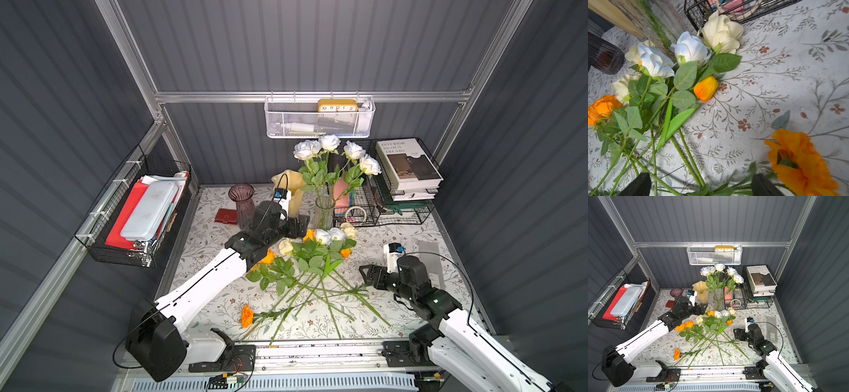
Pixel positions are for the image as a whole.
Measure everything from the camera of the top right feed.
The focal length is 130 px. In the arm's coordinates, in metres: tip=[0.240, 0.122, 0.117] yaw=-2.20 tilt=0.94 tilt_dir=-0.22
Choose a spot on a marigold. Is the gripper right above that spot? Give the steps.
Marigold: pixel (800, 168)
Spot straight below the gripper: (738, 171)
Error right in the picture ≈ 0.071 m
Error up in the picture ≈ 0.007 m
Picture right, in the arm's axes = (cos(yaw), sin(yaw)) = (cos(-2.20), sin(-2.20)) = (-0.589, -0.808)
Picture up, in the arm's axes = (-sin(yaw), cos(yaw)) = (0.808, -0.589)
Move = error right × picture right + error up × picture up = 0.071 × (-0.589, -0.808) + 0.007 × (0.808, -0.589) = (-0.036, -0.061) m
Goal = tip + move = (0.240, 0.122) + (-0.036, -0.061) = (0.204, 0.061) m
Distance to move = √((-0.036)² + (-0.061)²) = 0.071 m
Lined up (within 0.02 m)? 0.071 ≥ 0.02, so no
